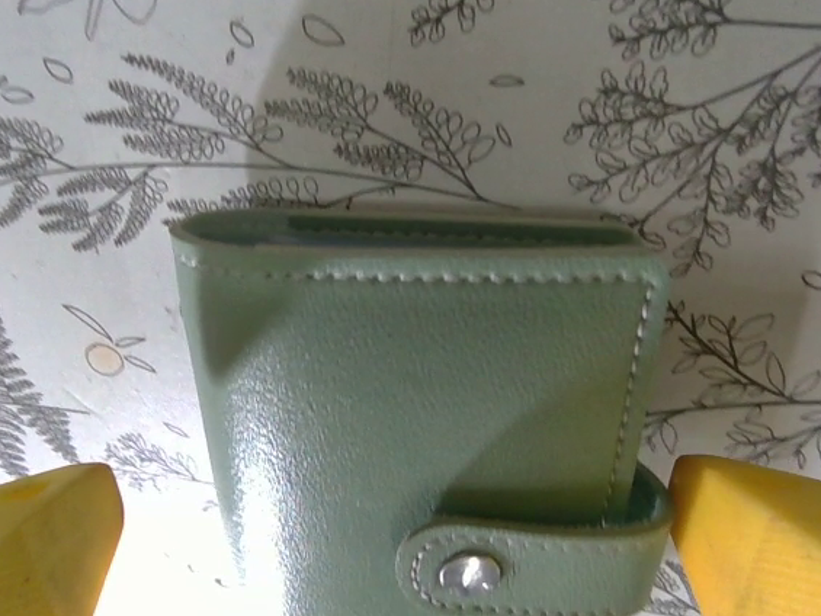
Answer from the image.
the card holder at pixel [423, 388] distance (gripper tips): 1 inch
viewer distance to the closing strap at pixel [488, 570]: 3 inches
